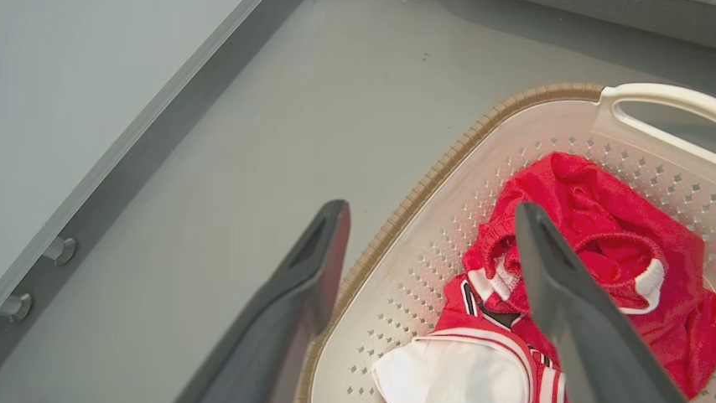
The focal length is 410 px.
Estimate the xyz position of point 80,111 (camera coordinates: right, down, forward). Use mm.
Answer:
(-310, -102, 502)

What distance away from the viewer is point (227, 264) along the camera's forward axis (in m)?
0.501

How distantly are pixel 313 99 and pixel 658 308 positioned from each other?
452 millimetres

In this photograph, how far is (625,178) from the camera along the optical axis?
284 millimetres

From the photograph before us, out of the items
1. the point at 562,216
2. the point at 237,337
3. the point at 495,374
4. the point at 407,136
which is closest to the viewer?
the point at 237,337

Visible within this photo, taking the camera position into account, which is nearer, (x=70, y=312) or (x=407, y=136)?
(x=407, y=136)

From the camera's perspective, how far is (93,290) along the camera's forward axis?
0.566m

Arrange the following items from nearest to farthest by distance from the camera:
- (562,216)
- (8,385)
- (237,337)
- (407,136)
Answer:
(237,337) → (562,216) → (407,136) → (8,385)

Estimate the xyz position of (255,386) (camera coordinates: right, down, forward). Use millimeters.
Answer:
(-15, 29, 66)

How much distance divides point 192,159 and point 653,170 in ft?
1.791

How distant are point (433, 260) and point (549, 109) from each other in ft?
0.454

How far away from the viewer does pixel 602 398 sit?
0.058m

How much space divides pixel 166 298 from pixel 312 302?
0.490 meters

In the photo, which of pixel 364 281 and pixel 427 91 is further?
pixel 427 91

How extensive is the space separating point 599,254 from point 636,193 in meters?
0.053

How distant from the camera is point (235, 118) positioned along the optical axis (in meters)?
0.598

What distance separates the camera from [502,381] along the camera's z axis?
0.253 m

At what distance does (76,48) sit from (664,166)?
22.46 inches

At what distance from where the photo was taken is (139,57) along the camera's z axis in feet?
1.714

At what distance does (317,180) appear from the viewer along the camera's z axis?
499 millimetres

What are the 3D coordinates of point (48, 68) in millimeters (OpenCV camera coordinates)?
(-320, -139, 462)

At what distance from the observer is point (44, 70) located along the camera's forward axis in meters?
0.461

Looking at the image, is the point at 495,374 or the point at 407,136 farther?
the point at 407,136
